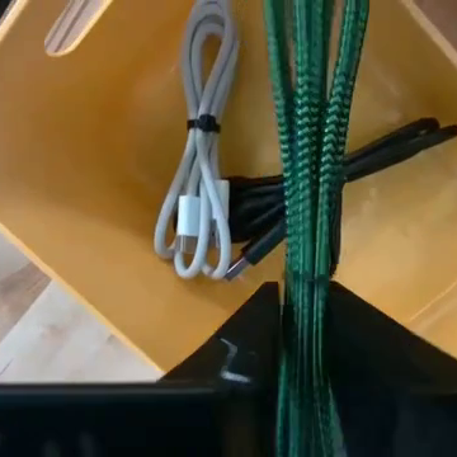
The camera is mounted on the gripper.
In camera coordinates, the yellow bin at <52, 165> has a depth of 6.1 inches.
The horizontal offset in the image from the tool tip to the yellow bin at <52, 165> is 3.7 inches left.
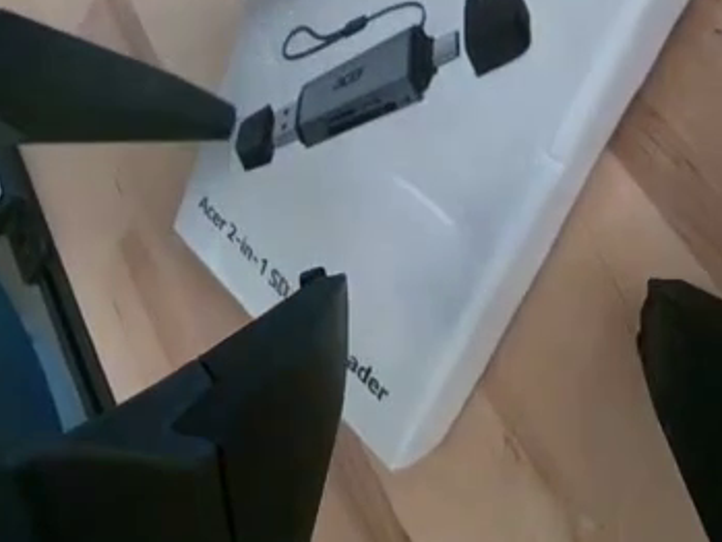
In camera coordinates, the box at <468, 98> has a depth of 4.6 inches.
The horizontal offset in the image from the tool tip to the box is 0.2 inches left.
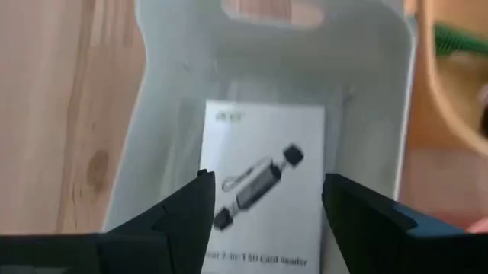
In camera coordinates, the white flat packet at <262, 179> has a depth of 6.7 inches.
